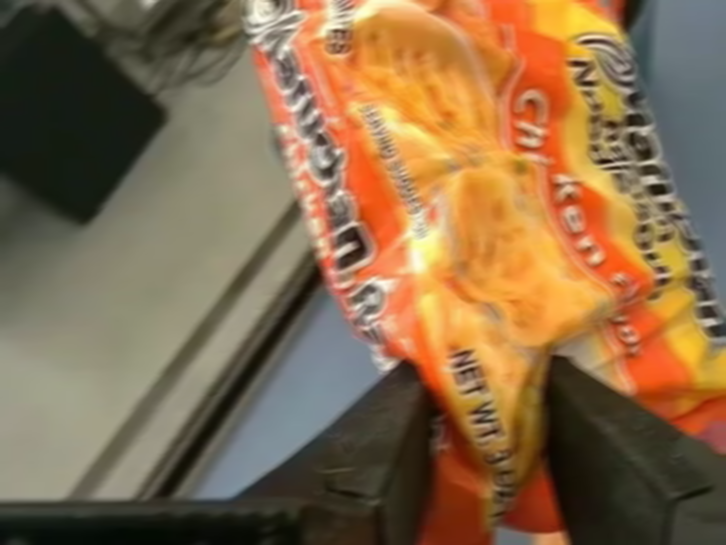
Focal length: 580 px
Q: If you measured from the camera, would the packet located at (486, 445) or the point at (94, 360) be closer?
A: packet located at (486, 445)
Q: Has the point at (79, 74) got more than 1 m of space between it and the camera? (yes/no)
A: yes
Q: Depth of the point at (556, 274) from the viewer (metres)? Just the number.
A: 0.10
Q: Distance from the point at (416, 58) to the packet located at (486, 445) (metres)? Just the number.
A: 0.07
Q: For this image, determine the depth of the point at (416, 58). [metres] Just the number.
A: 0.11
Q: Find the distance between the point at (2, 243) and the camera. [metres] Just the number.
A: 2.74
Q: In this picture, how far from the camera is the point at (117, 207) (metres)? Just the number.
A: 2.42
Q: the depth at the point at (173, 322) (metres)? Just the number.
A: 1.91
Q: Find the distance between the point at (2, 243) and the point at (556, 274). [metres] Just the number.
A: 3.09
